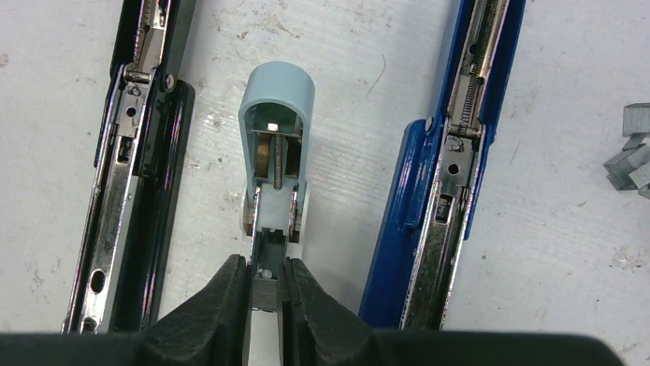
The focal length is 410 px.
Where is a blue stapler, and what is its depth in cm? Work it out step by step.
Location: (426, 225)
Edges: (402, 145), (484, 168)
Span in the image = √((484 - 402)² + (168 - 145)²) = 85 px
Actual span ≈ 3.5 cm
Distance = focal length × actual span / span in the image = 410 × 3.5 / 85 = 16.9 cm
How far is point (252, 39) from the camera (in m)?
0.187
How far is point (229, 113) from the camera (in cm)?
18.8
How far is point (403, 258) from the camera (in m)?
0.164
